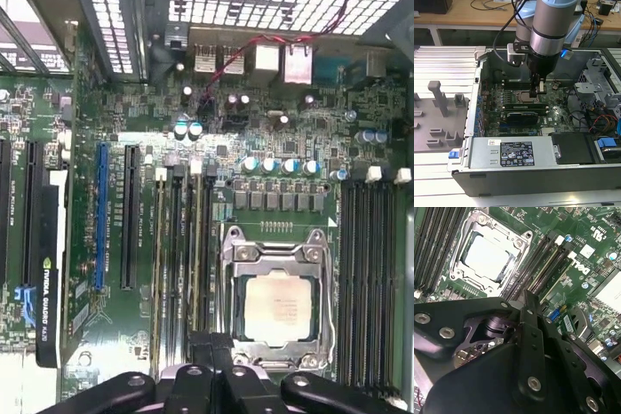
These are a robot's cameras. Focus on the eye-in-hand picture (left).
how far away is the point at 288,288 from the silver processor near 279,307
In inches, please.
=> 0.5 inches
depth from camera for the point at 365,78
In inches, please.
=> 8.9 inches
What's the camera's distance to the silver processor near 279,307? In inches, please.
=> 8.9 inches
Which one is deeper in the image, the point at 371,402 or the point at 304,320?
=> the point at 304,320
How far away from the viewer does the point at 293,265 sit? In inches, please.
=> 9.0 inches
If I'm looking through this camera, how far away is the point at 288,288? In inches, please.
=> 9.0 inches
How far off is the point at 407,332 from whoever took this picture? In inches, please.
=> 9.5 inches
